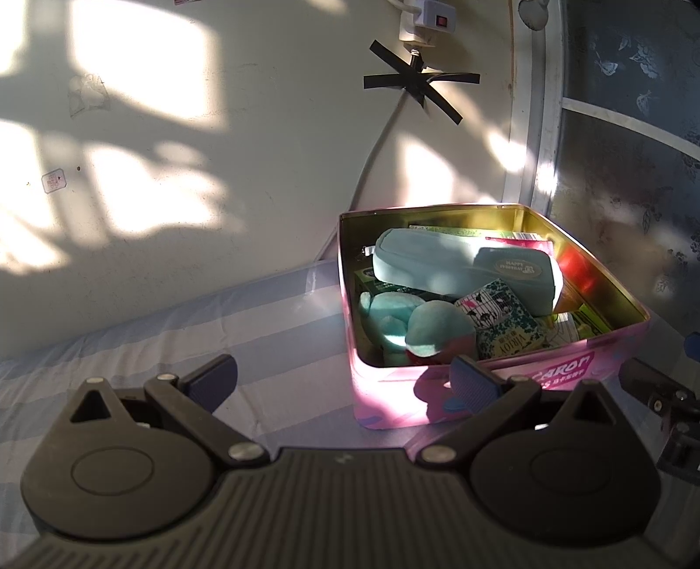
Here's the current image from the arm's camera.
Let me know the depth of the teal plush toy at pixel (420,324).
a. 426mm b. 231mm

b

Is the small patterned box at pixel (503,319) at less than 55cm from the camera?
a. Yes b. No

a

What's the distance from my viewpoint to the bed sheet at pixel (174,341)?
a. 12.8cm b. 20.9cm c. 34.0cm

c

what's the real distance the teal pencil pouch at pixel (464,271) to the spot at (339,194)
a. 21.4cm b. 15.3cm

a

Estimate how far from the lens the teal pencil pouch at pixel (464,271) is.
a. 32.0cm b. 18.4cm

a

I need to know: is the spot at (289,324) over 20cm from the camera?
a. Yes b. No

a

